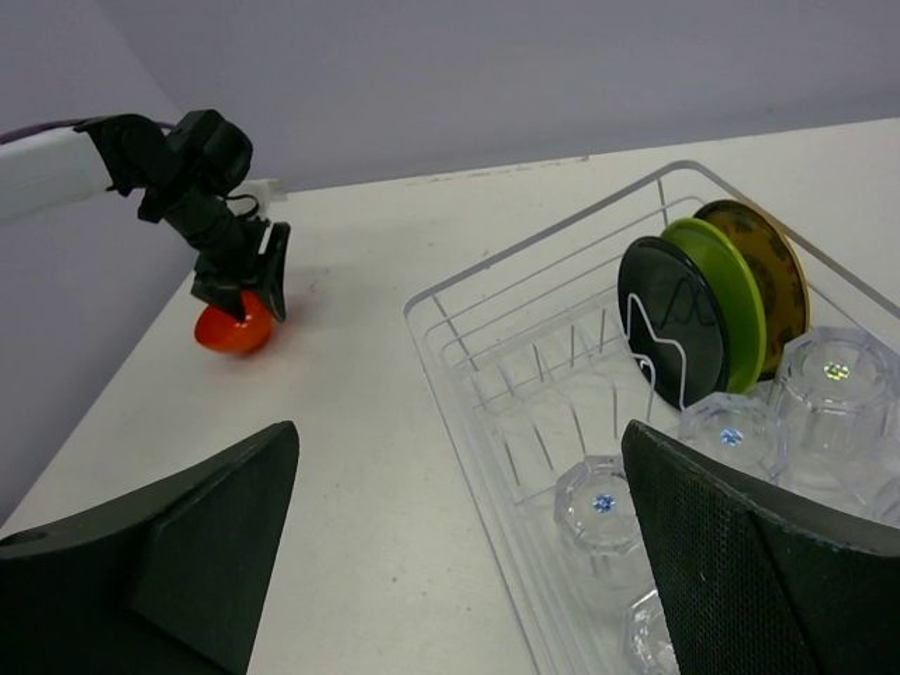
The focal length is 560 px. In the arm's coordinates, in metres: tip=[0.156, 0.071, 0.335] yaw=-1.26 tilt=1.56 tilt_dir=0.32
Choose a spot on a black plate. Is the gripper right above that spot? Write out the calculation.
Black plate: pixel (657, 270)
Where the gripper would land: (627, 647)
Offset right in the picture ≈ 0.082 m
Offset up in the picture ≈ 0.243 m
Picture right, in the arm's axes = (cos(yaw), sin(yaw)) = (cos(-1.26), sin(-1.26)) = (0.306, -0.952)
Picture up, in the arm's axes = (-sin(yaw), cos(yaw)) = (0.952, 0.306)
Move = offset right × picture right + offset up × picture up = 0.082 × (0.306, -0.952) + 0.243 × (0.952, 0.306) = (0.256, -0.004) m
New position = tip + move = (0.156, 0.071) + (0.256, -0.004) = (0.412, 0.067) m
Distance to move = √(0.256² + (-0.004)²) = 0.256 m
Lined up (within 0.02 m)? 0.256 ≥ 0.02, so no
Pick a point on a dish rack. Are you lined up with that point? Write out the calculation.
Dish rack: pixel (539, 387)
Where the gripper would land: (627, 647)
Offset right in the picture ≈ -0.045 m
Offset up in the picture ≈ 0.234 m
Picture right, in the arm's axes = (cos(yaw), sin(yaw)) = (cos(-1.26), sin(-1.26)) = (0.306, -0.952)
Picture up, in the arm's axes = (-sin(yaw), cos(yaw)) = (0.952, 0.306)
Move = offset right × picture right + offset up × picture up = -0.045 × (0.306, -0.952) + 0.234 × (0.952, 0.306) = (0.209, 0.114) m
New position = tip + move = (0.156, 0.071) + (0.209, 0.114) = (0.365, 0.185) m
Distance to move = √(0.209² + 0.114²) = 0.238 m
Lined up (within 0.02 m)? 0.238 ≥ 0.02, so no
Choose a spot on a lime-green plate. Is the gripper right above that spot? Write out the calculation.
Lime-green plate: pixel (708, 246)
Where the gripper would land: (627, 647)
Offset right in the picture ≈ 0.120 m
Offset up in the picture ≈ 0.236 m
Picture right, in the arm's axes = (cos(yaw), sin(yaw)) = (cos(-1.26), sin(-1.26)) = (0.306, -0.952)
Picture up, in the arm's axes = (-sin(yaw), cos(yaw)) = (0.952, 0.306)
Move = offset right × picture right + offset up × picture up = 0.120 × (0.306, -0.952) + 0.236 × (0.952, 0.306) = (0.261, -0.042) m
New position = tip + move = (0.156, 0.071) + (0.261, -0.042) = (0.417, 0.029) m
Distance to move = √(0.261² + (-0.042)²) = 0.264 m
Lined up (within 0.02 m)? 0.264 ≥ 0.02, so no
